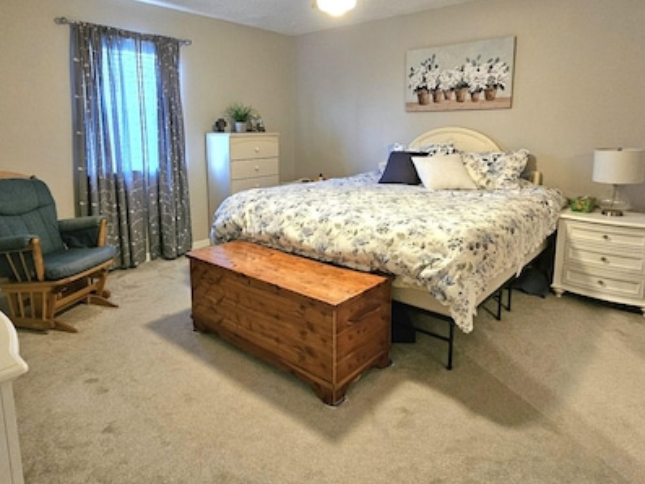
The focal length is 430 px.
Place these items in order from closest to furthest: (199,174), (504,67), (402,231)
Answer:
(402,231), (504,67), (199,174)

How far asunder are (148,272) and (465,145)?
10.4ft

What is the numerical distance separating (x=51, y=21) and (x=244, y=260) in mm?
2573

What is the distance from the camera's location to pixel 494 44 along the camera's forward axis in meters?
3.72

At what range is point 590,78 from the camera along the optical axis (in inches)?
134

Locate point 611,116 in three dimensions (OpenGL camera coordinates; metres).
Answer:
(2.25, 1.01, -3.38)

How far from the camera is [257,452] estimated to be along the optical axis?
6.09ft

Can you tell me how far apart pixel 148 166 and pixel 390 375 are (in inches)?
116

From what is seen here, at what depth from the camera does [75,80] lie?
10.9 feet

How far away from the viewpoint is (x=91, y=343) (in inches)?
105

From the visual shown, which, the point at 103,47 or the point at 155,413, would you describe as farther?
the point at 103,47

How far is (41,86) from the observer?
3.17 meters

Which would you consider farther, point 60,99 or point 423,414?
point 60,99

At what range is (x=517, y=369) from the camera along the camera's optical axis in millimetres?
2473

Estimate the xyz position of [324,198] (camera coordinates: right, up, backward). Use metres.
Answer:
(0.00, 0.32, -2.96)

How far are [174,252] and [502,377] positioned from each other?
10.3 feet

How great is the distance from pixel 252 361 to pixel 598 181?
272 cm

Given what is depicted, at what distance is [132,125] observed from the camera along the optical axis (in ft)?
12.4

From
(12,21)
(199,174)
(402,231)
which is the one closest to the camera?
(402,231)

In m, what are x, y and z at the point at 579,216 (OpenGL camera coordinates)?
(1.89, 0.21, -3.28)

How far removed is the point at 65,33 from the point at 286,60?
2.57 m

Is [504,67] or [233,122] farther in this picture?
[233,122]

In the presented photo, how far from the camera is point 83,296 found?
120 inches
